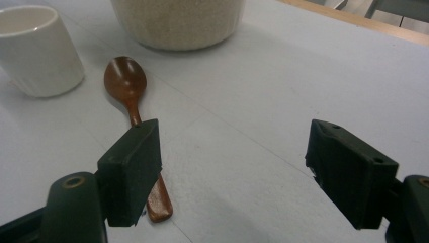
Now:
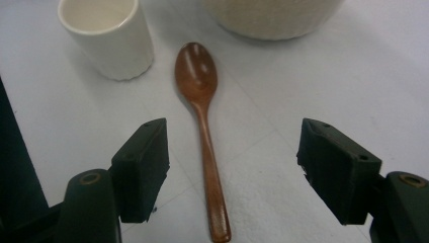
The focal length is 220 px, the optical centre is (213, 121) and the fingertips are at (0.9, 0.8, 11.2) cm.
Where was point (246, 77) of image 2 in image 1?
[174, 78]
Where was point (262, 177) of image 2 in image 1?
[201, 151]
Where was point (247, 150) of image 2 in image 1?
[182, 131]
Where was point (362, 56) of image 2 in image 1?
[272, 52]
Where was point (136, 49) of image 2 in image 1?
[59, 58]
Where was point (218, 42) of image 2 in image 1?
[145, 59]
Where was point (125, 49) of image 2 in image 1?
[48, 56]
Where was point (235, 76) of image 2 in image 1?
[164, 79]
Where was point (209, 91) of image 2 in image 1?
[139, 90]
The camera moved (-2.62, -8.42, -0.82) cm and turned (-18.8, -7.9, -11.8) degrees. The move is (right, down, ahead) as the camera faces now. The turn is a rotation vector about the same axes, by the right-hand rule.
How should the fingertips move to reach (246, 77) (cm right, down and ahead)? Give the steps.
Match in image 1: (174, 78)
Lens distortion: small
Without the rotation = (174, 78) rotated by (18.8, 7.9, 11.8) degrees = (220, -9)
Disparity in y = -9 - 77 = -86 px
Pixels from centre = -9 - 121 = -130 px
Depth = (focal length · move down - pixels from centre · move ahead) / disparity = (220 · (-8.42) - (-130) · (-0.82)) / (-86) = (-1852.4 - 106.6) / (-86) = -1959 / (-86) = 22.8 cm
Right of the camera = (x - centre x) · depth / focal length = (246 - 213) · 22.8 / 220 = 3.4 cm
Down from the camera = (y - centre y) · depth / focal length = (77 - 121) · 22.8 / 220 = -4.6 cm
Offset = (right, down, depth) - fingertips = (3.4, -4.6, 22.8) - (0.9, 0.8, 11.2) = (2.5, -5.4, 11.6) cm
Would the fingertips close on that exact spot? no
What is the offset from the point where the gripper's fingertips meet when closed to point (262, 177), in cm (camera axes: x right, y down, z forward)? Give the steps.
Match in image 1: (201, 151)
Lens distortion: small
Without the rotation = (201, 151) rotated by (18.8, 7.9, 11.8) degrees = (233, 79)
Disparity in y = 79 - 177 = -98 px
Pixels from centre = 79 - 121 = -42 px
Depth = (focal length · move down - pixels from centre · move ahead) / disparity = (220 · (-8.42) - (-42) · (-0.82)) / (-98) = (-1852.4 - 34.44) / (-98) = -1886.84 / (-98) = 19.3 cm
Right of the camera = (x - centre x) · depth / focal length = (262 - 213) · 19.3 / 220 = 4.3 cm
Down from the camera = (y - centre y) · depth / focal length = (177 - 121) · 19.3 / 220 = 4.9 cm
Offset = (right, down, depth) - fingertips = (4.3, 4.9, 19.3) - (0.9, 0.8, 11.2) = (3.4, 4.1, 8.1) cm
Would the fingertips close on that exact spot? no
